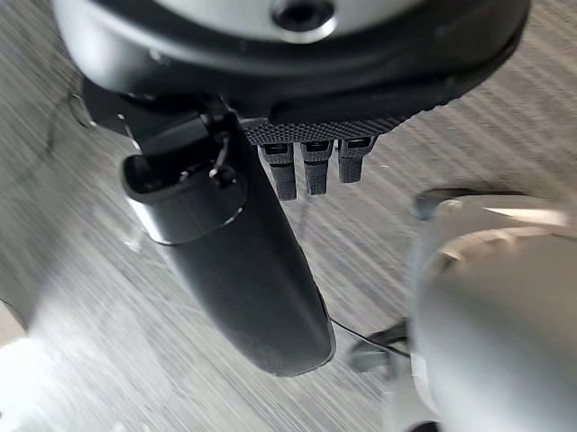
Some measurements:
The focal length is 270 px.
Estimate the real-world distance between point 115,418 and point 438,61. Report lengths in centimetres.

147.2 centimetres

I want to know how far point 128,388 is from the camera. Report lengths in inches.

39.4 inches

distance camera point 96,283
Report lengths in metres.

0.969 metres

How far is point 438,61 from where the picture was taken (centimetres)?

4.9 centimetres

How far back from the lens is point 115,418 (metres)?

1.066 metres

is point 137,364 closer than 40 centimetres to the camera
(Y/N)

N

